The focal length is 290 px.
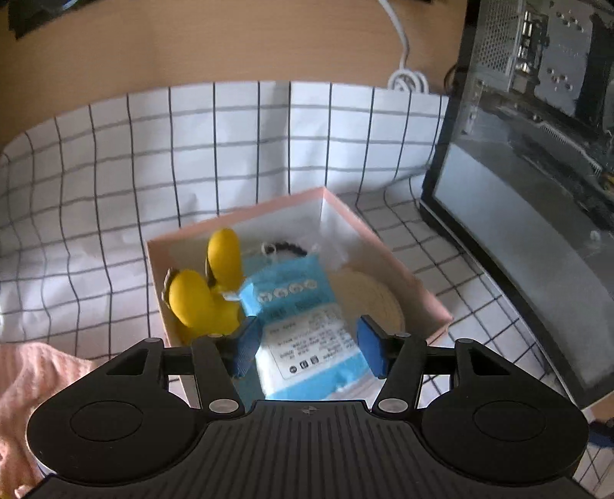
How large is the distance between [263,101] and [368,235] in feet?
0.590

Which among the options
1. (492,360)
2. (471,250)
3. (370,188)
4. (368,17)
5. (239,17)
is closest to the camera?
(492,360)

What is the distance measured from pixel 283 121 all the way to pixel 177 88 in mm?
125

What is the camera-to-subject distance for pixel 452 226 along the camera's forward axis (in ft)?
1.118

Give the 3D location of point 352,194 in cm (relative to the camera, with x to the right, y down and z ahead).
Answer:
(5.8, -7.9, 37.5)

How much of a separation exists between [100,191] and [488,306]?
455 millimetres

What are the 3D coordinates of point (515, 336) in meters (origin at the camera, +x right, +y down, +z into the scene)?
(0.235, 0.093, 0.257)

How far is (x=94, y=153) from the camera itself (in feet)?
0.780

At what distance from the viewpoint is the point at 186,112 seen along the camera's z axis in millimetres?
256

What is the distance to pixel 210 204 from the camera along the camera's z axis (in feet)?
1.025

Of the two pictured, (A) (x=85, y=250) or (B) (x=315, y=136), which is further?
(B) (x=315, y=136)

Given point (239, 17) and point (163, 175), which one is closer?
point (239, 17)

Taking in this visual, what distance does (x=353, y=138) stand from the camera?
320 millimetres

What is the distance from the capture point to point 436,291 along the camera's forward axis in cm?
30.0

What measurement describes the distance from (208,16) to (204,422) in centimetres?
32.1

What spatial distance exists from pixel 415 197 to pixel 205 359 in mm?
391

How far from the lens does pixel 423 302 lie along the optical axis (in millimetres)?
218

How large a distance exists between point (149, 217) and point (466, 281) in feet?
1.230

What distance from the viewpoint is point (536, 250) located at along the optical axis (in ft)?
0.754

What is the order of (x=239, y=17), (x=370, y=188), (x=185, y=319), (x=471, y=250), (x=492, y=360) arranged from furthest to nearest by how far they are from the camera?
(x=370, y=188) > (x=471, y=250) > (x=239, y=17) > (x=185, y=319) > (x=492, y=360)

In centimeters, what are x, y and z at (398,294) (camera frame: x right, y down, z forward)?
(7.9, 3.5, 24.2)

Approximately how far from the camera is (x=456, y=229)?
1.100 feet

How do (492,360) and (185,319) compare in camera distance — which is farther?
(185,319)
